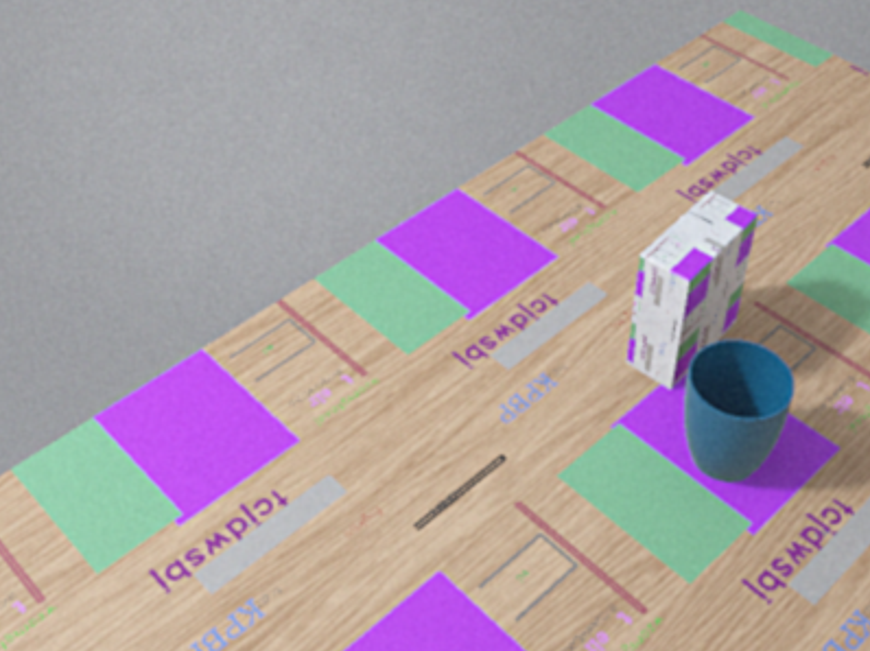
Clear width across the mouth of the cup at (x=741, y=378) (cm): 6 cm
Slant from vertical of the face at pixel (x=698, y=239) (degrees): 90°
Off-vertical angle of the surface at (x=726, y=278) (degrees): 0°
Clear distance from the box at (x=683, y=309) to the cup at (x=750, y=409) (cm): 3 cm
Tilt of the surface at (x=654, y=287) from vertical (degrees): 0°
